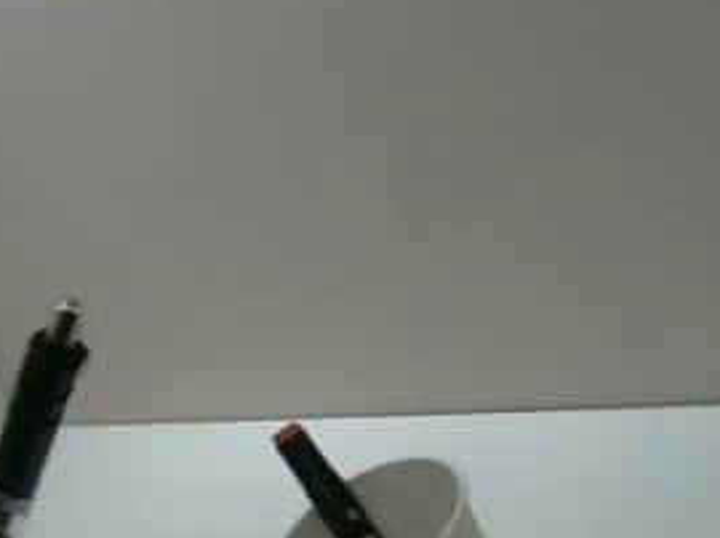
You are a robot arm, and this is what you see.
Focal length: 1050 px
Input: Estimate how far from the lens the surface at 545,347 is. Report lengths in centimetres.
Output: 62.3
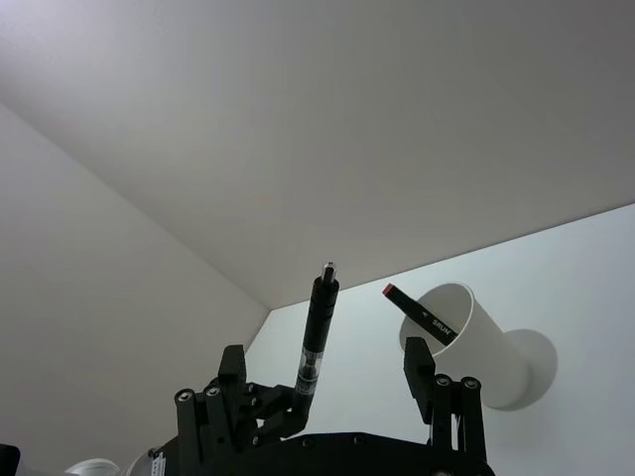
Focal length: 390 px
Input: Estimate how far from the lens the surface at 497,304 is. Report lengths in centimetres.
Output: 48.8
